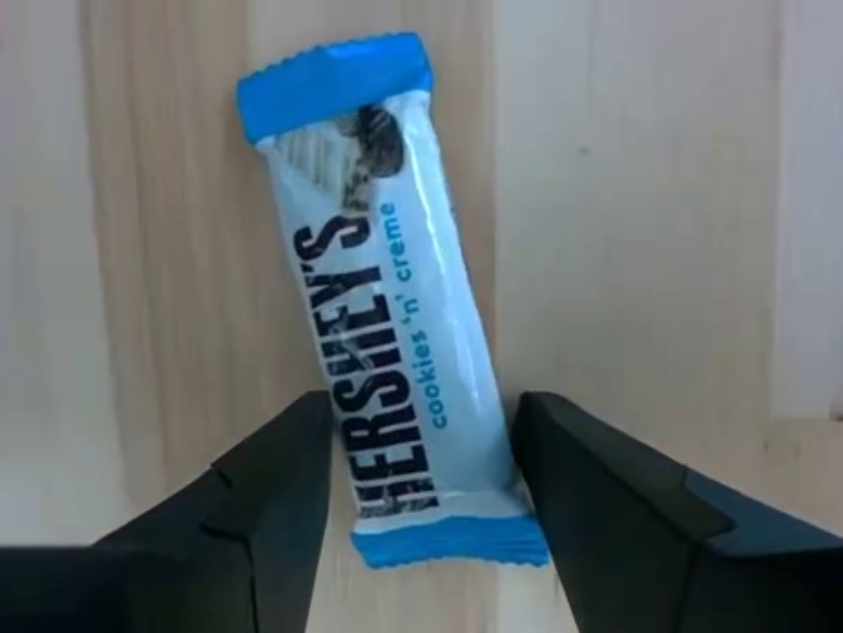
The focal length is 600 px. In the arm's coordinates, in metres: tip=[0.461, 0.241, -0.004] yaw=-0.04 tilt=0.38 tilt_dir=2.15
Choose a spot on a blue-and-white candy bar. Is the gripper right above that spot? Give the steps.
Blue-and-white candy bar: pixel (382, 274)
Spot straight below the gripper: (444, 424)
Error right in the picture ≈ -0.009 m
Error up in the picture ≈ 0.028 m
Picture right, in the arm's axes = (cos(yaw), sin(yaw)) = (cos(-0.04), sin(-0.04)) = (0.999, -0.040)
Picture up, in the arm's axes = (-sin(yaw), cos(yaw)) = (0.040, 0.999)
Move = error right × picture right + error up × picture up = -0.009 × (0.999, -0.040) + 0.028 × (0.040, 0.999) = (-0.008, 0.028) m
New position = tip + move = (0.461, 0.241) + (-0.008, 0.028) = (0.453, 0.269) m
Length of the move = √((-0.008)² + 0.028²) = 0.029 m
Lined up (within 0.02 m)? 0.029 ≥ 0.02, so no
